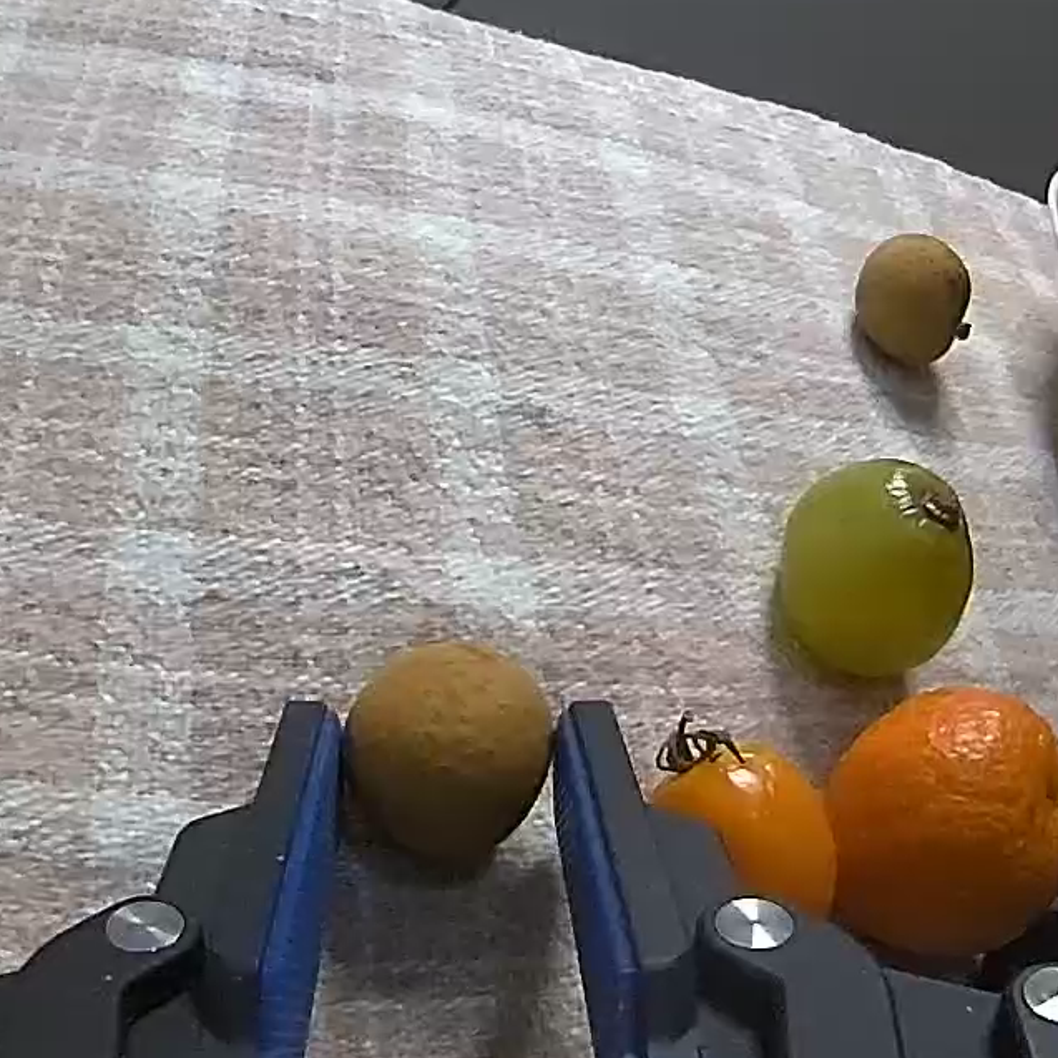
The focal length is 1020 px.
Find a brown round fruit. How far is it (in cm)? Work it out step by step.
Position in the image: (454, 718)
Opposite edges: (389, 841), (502, 656)
Apparent span = sqrt((502 - 389)^2 + (841 - 656)^2) = 217 px
Physical span: about 2.6 cm
Depth = focal length * physical span / apparent span = 1020 * 2.6 / 217 = 12.2 cm
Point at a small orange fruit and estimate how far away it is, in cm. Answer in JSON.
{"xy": [952, 801], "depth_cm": 11.3}
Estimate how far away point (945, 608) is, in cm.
14.6
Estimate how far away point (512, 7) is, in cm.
54.2
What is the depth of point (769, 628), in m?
0.161
